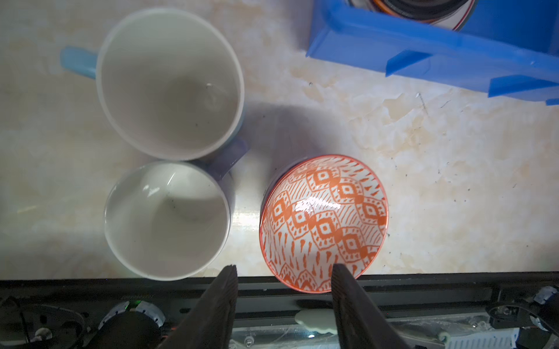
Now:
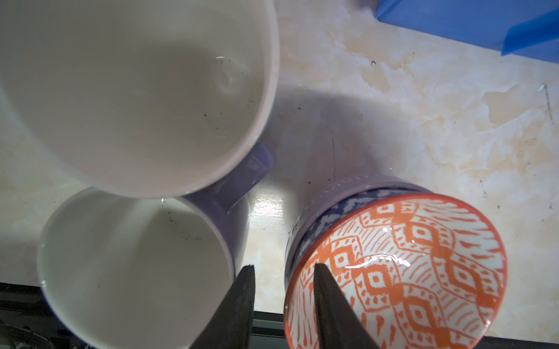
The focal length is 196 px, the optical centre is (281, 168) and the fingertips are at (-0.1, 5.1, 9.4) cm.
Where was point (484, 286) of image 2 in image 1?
[379, 212]
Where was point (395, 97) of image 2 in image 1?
[328, 105]
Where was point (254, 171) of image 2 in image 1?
[236, 155]
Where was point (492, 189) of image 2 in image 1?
[400, 163]
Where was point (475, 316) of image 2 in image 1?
[378, 232]
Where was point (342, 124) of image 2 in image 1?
[294, 125]
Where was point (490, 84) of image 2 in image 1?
[386, 94]
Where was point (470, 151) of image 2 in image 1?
[381, 139]
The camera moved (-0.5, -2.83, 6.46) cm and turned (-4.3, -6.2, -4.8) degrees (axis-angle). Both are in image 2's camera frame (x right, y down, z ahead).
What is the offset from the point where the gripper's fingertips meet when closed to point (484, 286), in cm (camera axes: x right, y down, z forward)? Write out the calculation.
In image 1: (379, 212)
Lens distortion: small
With the camera's turn undone = (379, 212) rotated by (4.3, 6.2, 4.8) degrees = (402, 208)
Shift in x = 402 - 484 = -82 px
Pixels from centre = 402 - 281 = 121 px
Depth = (focal length * move right - pixels from centre * move ahead) / shift = (196 * (-0.5) - 121 * 6.46) / (-82) = (-98 - 781.66) / (-82) = -879.66 / (-82) = 10.7 cm
Right of the camera ≈ 11.1 cm
Down from the camera ≈ 6.1 cm
Offset = (right, down, depth) - fingertips = (11.1, 6.1, 10.7) - (-0.1, 5.1, 9.4) = (11.2, 1.0, 1.3) cm
Between the fingers? no
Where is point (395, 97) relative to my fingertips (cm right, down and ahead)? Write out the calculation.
In image 1: (328, 105)
Lens distortion: small
With the camera's turn undone = (328, 105) rotated by (4.3, 6.2, 4.8) degrees = (359, 91)
Shift in x = 359 - 395 = -36 px
Pixels from centre = 359 - 281 = 78 px
Depth = (focal length * move right - pixels from centre * move ahead) / shift = (196 * (-0.5) - 78 * 6.46) / (-36) = (-98 - 503.88) / (-36) = -601.88 / (-36) = 16.7 cm
Right of the camera ≈ 9.7 cm
Down from the camera ≈ -5.6 cm
Offset = (right, down, depth) - fingertips = (9.7, -5.6, 16.7) - (-0.1, 5.1, 9.4) = (9.8, -10.7, 7.3) cm
Between the fingers? no
